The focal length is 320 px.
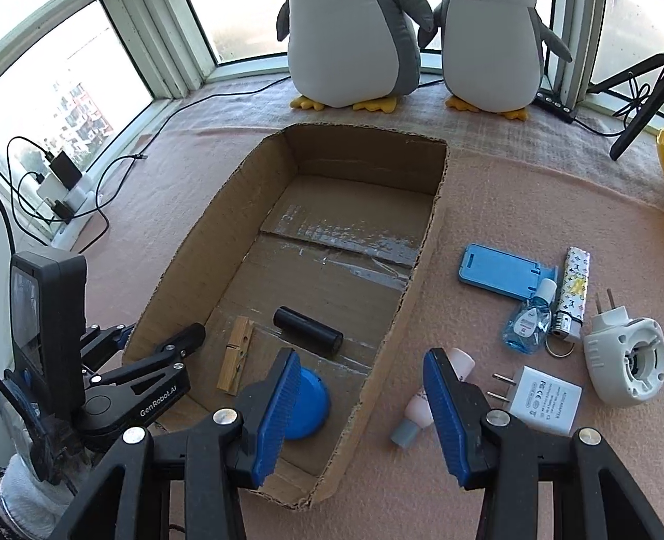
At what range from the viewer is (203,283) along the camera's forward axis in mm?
252

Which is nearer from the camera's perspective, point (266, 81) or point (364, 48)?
point (364, 48)

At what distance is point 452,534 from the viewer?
141 millimetres

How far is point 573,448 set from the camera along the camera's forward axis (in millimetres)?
55

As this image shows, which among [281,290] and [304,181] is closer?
[281,290]

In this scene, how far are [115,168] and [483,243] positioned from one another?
0.620 metres

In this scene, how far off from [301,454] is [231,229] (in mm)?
188

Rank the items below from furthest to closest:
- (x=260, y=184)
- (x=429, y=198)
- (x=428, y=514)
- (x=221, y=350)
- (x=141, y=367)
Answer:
(x=260, y=184)
(x=429, y=198)
(x=221, y=350)
(x=141, y=367)
(x=428, y=514)

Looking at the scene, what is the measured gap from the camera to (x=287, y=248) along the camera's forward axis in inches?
10.91

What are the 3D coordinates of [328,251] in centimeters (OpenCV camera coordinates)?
(-0.3, -1.5, 26.4)

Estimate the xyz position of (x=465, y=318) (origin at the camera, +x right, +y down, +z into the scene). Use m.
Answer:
(0.095, 0.035, 0.213)

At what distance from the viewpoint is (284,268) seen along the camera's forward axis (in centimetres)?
26.8

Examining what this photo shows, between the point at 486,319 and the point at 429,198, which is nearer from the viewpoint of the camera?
the point at 486,319

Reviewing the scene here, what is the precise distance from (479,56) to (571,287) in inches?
10.25

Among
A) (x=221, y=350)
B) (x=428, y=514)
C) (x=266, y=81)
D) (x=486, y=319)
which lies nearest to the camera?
(x=428, y=514)

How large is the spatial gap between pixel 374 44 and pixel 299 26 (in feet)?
0.323

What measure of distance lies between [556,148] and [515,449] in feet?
1.156

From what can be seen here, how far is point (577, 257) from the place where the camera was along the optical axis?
0.656ft

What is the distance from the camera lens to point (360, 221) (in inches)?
10.66

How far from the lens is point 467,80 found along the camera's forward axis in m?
0.298

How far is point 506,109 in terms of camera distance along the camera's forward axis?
0.995 feet

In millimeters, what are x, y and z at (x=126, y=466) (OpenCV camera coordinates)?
(-52, 47, 55)

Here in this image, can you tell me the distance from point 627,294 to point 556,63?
1.037ft
